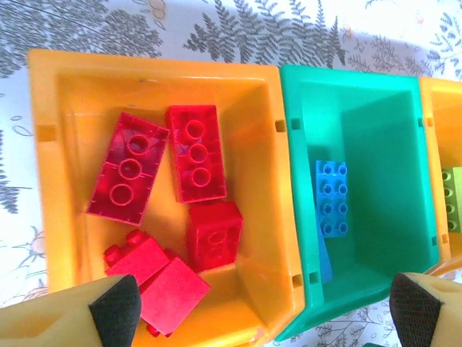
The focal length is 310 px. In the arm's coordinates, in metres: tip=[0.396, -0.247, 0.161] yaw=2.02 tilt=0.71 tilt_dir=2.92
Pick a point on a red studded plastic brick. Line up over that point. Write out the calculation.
Red studded plastic brick: pixel (125, 182)
Where the gripper would land: (168, 240)
Error right in the picture ≈ -0.030 m
Error up in the picture ≈ 0.039 m
Picture right, in the arm's axes = (cos(yaw), sin(yaw)) = (cos(2.02), sin(2.02)) = (-0.434, 0.901)
Picture up, in the arm's axes = (-sin(yaw), cos(yaw)) = (-0.901, -0.434)
Move = error right * picture right + error up * picture up = -0.030 * (-0.434, 0.901) + 0.039 * (-0.901, -0.434) = (-0.022, -0.044) m
Goal = tip + move = (0.396, -0.247) + (-0.022, -0.044) = (0.374, -0.291) m
Distance to move = sqrt((-0.022)^2 + (-0.044)^2) = 0.049 m
Lined up before the move (within 0.02 m)? 0.049 >= 0.02, so no
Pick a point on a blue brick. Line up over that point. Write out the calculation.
Blue brick: pixel (331, 172)
Where the gripper would land: (168, 240)
Error right in the picture ≈ 0.128 m
Error up in the picture ≈ 0.049 m
Picture right, in the arm's axes = (cos(yaw), sin(yaw)) = (cos(2.02), sin(2.02)) = (-0.434, 0.901)
Picture up, in the arm's axes = (-sin(yaw), cos(yaw)) = (-0.901, -0.434)
Move = error right * picture right + error up * picture up = 0.128 * (-0.434, 0.901) + 0.049 * (-0.901, -0.434) = (-0.100, 0.094) m
Goal = tip + move = (0.396, -0.247) + (-0.100, 0.094) = (0.296, -0.153) m
Distance to move = sqrt((-0.100)^2 + 0.094^2) = 0.137 m
Lined up before the move (within 0.02 m)? 0.137 >= 0.02, so no
